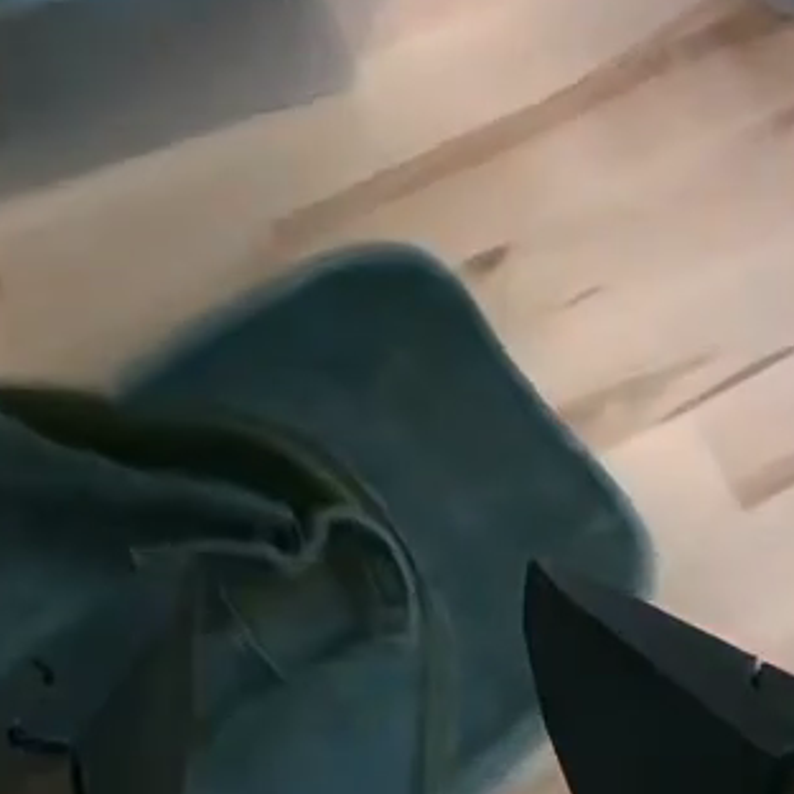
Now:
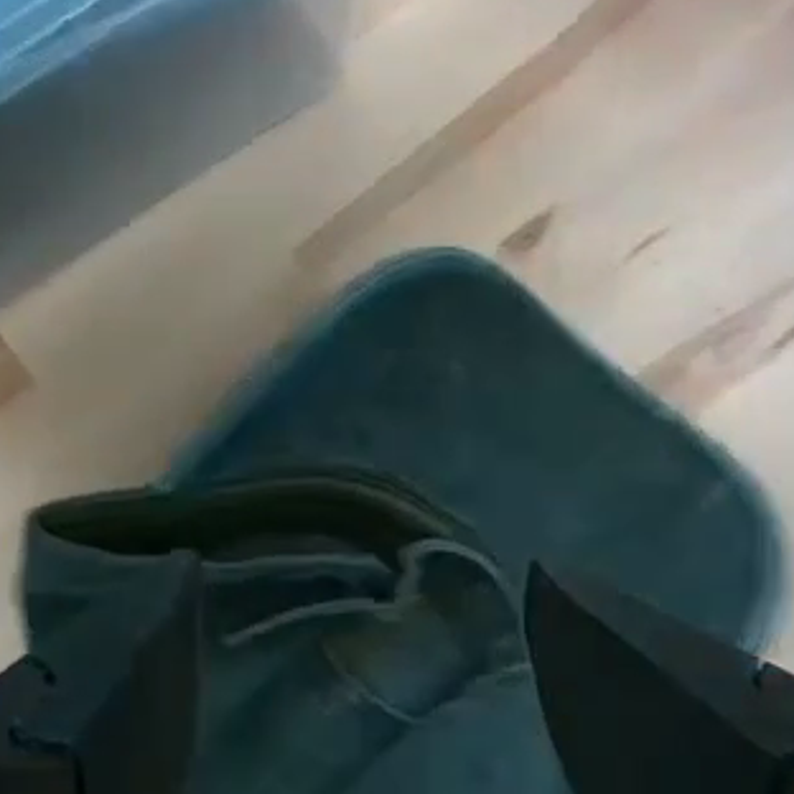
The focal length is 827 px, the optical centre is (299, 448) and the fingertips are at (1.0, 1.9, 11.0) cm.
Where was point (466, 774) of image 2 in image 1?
[331, 736]
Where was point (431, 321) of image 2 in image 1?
[387, 310]
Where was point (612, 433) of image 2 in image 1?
[521, 451]
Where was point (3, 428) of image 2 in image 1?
out of view
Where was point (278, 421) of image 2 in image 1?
[227, 364]
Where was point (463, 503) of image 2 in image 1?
[378, 481]
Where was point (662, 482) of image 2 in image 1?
[557, 503]
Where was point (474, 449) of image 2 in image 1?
[398, 435]
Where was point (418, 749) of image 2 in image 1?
[286, 703]
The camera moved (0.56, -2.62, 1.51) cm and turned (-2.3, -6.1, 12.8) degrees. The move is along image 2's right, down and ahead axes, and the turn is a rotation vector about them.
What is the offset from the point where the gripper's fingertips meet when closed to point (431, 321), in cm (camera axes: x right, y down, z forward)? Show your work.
Match in image 1: (387, 310)
Lens distortion: small
Without the rotation = (387, 310) rotated by (2.3, 6.1, -12.8) degrees = (440, 247)
Disparity in y = 247 - 321 = -74 px
Pixels from centre = 247 - 448 = -201 px
Depth = (focal length × move down - pixels from centre × move ahead) / disparity = (827 × (-2.62) - (-201) × 1.51) / (-74) = (-2166.74 - (-303.51)) / (-74) = -1863.23 / (-74) = 25.2 cm
Right of the camera = (x - centre x) × depth / focal length = (431 - 299) × 25.2 / 827 = 4.0 cm
Down from the camera = (y - centre y) × depth / focal length = (321 - 448) × 25.2 / 827 = -3.9 cm
From the fingertips = (right, down, depth) - fingertips = (4.0, -3.9, 25.2) - (1.0, 1.9, 11.0) = (3.0, -5.8, 14.2) cm
Between the fingers? no
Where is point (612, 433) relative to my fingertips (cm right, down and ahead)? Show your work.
Match in image 1: (521, 451)
Lens distortion: small
Without the rotation = (521, 451) rotated by (2.3, 6.1, -12.8) degrees = (609, 356)
Disparity in y = 356 - 433 = -77 px
Pixels from centre = 356 - 448 = -92 px
Depth = (focal length × move down - pixels from centre × move ahead) / disparity = (827 × (-2.62) - (-92) × 1.51) / (-77) = (-2166.74 - (-138.92)) / (-77) = -2027.82 / (-77) = 26.3 cm
Right of the camera = (x - centre x) × depth / focal length = (612 - 299) × 26.3 / 827 = 10.0 cm
Down from the camera = (y - centre y) × depth / focal length = (433 - 448) × 26.3 / 827 = -0.5 cm
From the fingertips = (right, down, depth) - fingertips = (10.0, -0.5, 26.3) - (1.0, 1.9, 11.0) = (9.0, -2.4, 15.3) cm
Between the fingers? no
